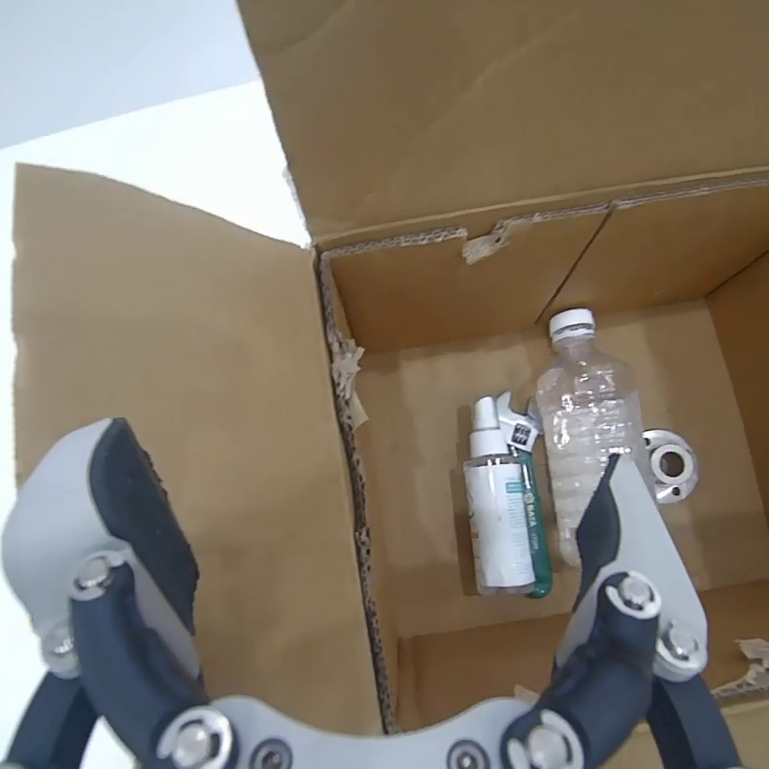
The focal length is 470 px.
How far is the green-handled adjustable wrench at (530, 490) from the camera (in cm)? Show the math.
True size ≈ 13.0 cm
Opposite edges: (517, 412), (548, 594)
Apparent size = √((548 − 517)² + (594 − 412)²) = 185 px
Distance from the camera = focal length × true size ÷ apparent size = 470 × 13.0 ÷ 185 = 33.0 cm
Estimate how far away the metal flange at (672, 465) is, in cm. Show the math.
True size ≈ 5.3 cm
Opposite edges: (665, 430), (681, 501)
Apparent size = √((681 − 665)² + (501 − 430)²) = 73 px
Distance from the camera = focal length × true size ÷ apparent size = 470 × 5.3 ÷ 73 = 34.1 cm
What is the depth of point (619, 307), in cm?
35.3
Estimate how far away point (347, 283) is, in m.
0.245
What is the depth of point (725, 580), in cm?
32.5
